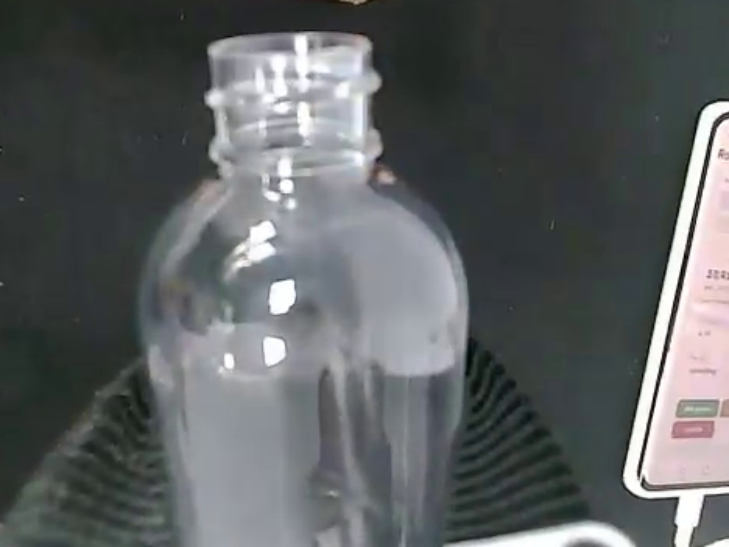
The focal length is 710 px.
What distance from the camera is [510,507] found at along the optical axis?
0.298ft

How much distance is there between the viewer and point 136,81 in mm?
197

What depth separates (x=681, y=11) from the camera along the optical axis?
25.3 cm

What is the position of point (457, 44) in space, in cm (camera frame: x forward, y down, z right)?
(22.7, -7.4, 3.0)

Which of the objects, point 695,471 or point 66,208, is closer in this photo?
point 66,208

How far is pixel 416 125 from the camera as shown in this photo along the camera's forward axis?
228 mm

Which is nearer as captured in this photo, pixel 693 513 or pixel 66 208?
pixel 66 208

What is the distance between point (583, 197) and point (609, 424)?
9.3 centimetres

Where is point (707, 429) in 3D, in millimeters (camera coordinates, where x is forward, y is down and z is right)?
(299, 65, 143)

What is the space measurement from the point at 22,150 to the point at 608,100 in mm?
191

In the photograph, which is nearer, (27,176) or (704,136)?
(27,176)

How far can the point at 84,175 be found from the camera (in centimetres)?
19.8

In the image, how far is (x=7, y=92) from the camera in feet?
0.613

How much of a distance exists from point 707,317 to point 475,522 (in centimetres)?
23.3

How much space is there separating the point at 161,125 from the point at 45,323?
6.6cm

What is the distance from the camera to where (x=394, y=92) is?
0.223 metres

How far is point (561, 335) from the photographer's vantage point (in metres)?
0.266

